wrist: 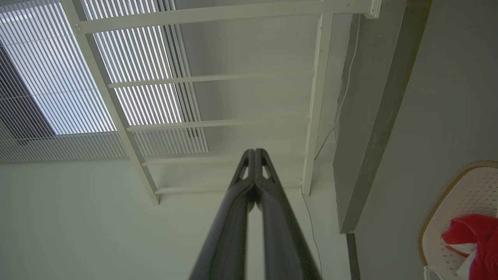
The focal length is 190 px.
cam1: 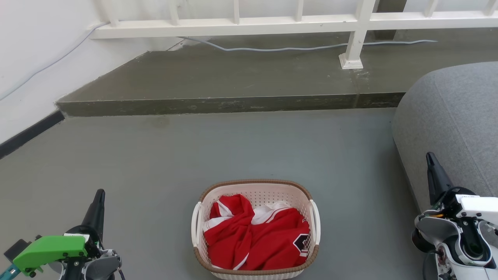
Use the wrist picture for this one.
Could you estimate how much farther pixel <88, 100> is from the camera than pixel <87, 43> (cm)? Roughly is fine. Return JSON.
{"result_cm": 39}
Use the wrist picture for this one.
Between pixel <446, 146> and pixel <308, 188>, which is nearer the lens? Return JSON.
{"result": "pixel <446, 146>"}
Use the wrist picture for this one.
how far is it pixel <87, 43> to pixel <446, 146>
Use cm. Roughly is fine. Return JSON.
{"result_cm": 117}
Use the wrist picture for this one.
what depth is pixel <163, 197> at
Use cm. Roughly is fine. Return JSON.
{"result_cm": 113}
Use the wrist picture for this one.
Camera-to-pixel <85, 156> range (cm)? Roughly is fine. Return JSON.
{"result_cm": 126}
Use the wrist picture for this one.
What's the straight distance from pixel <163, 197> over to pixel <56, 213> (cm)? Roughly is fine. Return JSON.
{"result_cm": 71}
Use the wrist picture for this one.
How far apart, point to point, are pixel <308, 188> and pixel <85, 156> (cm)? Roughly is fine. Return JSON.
{"result_cm": 146}
